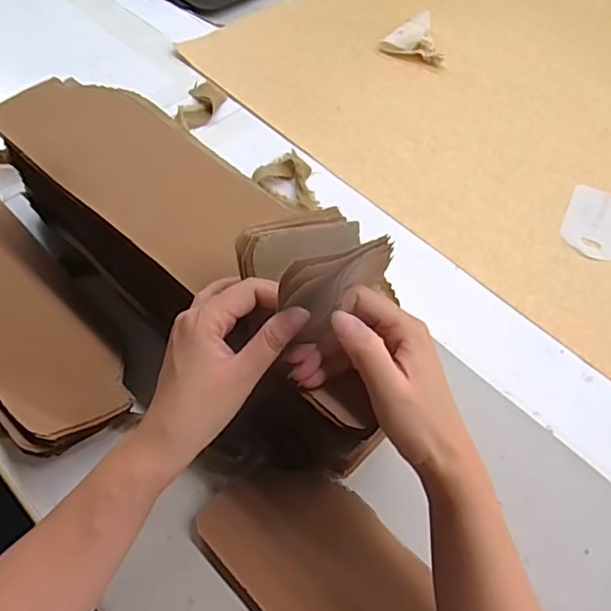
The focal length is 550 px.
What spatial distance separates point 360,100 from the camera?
28.99 inches

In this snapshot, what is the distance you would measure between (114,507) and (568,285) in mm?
499

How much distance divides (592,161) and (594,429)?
365 millimetres

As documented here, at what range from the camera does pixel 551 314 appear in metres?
0.574

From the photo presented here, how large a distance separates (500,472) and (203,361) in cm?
29.2

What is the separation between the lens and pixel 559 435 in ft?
1.629

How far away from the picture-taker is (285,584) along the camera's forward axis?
417mm

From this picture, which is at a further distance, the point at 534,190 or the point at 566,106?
the point at 566,106

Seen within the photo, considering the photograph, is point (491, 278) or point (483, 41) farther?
point (483, 41)

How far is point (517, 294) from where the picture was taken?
58.3cm

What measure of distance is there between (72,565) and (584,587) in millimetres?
378

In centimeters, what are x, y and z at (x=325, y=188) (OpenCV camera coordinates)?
(2.3, -13.7, 64.2)

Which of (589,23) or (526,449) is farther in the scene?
(589,23)

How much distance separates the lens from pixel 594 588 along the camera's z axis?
0.432 metres

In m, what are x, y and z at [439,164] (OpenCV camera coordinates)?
(0.167, -0.175, 0.683)

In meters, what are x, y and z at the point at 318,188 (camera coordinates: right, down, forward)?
(0.015, -0.136, 0.640)

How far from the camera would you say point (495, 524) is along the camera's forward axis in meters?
0.323

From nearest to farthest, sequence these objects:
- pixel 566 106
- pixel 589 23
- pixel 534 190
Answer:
pixel 534 190, pixel 566 106, pixel 589 23

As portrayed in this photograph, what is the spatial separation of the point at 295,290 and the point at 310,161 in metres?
0.369

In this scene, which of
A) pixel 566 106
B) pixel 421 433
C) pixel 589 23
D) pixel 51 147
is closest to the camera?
pixel 421 433

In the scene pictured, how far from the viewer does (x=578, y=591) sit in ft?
1.418

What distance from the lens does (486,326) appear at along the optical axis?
55.4 centimetres

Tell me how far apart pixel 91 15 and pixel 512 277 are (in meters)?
0.717
